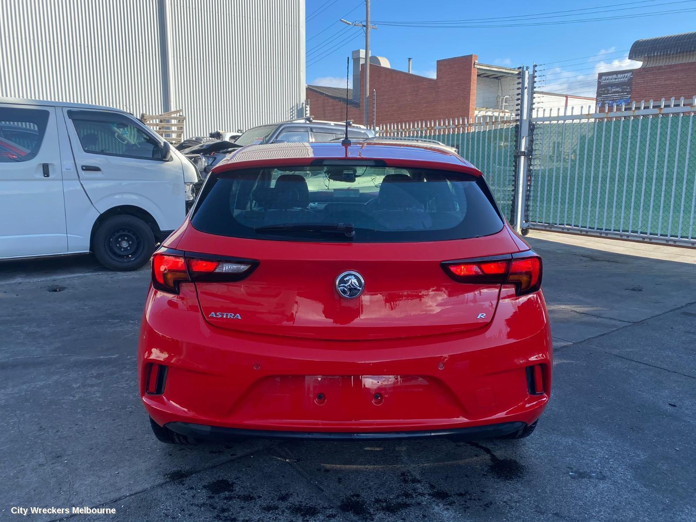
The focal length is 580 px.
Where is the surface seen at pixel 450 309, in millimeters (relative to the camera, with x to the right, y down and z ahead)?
(429, 204, 2410)

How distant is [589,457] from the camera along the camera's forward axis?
308 centimetres

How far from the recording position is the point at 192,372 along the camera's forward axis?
243 centimetres

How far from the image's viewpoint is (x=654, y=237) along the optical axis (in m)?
9.28

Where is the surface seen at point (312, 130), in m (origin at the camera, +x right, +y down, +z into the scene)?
(-0.74, -2.70, 11.99)

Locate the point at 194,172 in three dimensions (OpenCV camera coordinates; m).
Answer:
(-2.05, -1.19, 7.73)

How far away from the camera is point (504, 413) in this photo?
2500mm

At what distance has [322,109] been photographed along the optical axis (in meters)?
39.2

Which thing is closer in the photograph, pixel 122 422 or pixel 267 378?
pixel 267 378

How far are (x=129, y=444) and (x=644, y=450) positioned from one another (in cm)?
281

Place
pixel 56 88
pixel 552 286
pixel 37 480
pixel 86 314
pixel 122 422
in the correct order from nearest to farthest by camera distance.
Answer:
pixel 37 480, pixel 122 422, pixel 86 314, pixel 552 286, pixel 56 88

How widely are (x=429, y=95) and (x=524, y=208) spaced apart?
80.9 ft

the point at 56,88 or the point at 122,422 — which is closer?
the point at 122,422

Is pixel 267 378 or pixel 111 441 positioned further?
pixel 111 441

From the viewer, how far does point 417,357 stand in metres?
2.36

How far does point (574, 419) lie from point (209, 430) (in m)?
2.25

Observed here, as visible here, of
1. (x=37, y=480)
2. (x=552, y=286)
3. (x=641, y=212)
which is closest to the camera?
(x=37, y=480)

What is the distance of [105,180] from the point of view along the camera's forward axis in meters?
6.91

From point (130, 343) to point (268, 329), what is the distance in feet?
9.17

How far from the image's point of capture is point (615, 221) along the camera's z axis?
9781 mm

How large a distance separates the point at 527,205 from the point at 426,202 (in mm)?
9047

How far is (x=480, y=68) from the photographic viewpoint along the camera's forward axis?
32.1 metres

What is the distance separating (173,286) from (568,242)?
9441mm
